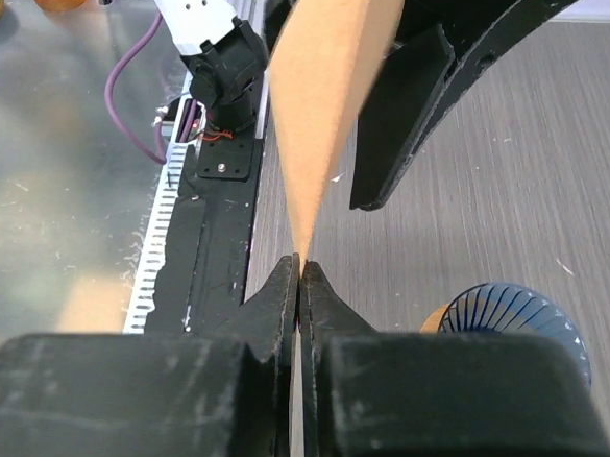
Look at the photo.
camera to the surface at (x=415, y=53) distance pls Around 17.6 cm
Guess how far the surface at (x=478, y=18) is from the lens. Around 15.5 cm
What's the z-distance of the surface at (x=425, y=295) from the camera? Around 46.6 cm
In this picture, how far from the camera is the surface at (x=151, y=282)? Around 47.8 cm
